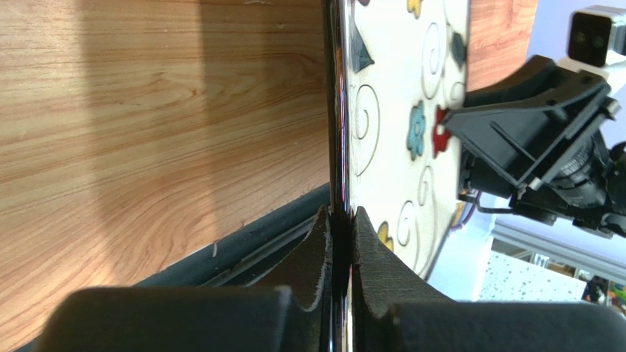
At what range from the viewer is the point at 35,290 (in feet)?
0.498

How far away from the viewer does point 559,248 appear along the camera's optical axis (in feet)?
2.465

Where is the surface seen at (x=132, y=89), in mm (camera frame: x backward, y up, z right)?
(-155, 33, -68)

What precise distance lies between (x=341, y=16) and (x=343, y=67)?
1.3 centimetres

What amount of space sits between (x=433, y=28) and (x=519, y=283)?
2155 millimetres

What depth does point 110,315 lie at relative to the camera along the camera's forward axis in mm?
34

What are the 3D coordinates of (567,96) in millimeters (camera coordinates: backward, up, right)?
(-268, 58, 186)

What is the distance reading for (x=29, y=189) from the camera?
0.457ft

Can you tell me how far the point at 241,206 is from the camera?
8.68 inches

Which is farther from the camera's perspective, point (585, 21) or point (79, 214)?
point (585, 21)

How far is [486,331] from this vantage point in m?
0.031

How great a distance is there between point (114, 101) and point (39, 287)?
7.3 centimetres

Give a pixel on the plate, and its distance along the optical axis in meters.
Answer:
[400,79], 0.204 meters

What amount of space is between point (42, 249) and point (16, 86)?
5.8 cm

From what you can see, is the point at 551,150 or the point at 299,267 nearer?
the point at 299,267

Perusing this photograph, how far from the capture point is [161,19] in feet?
0.506

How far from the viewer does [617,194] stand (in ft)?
1.019

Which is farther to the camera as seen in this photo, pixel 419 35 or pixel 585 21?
pixel 585 21
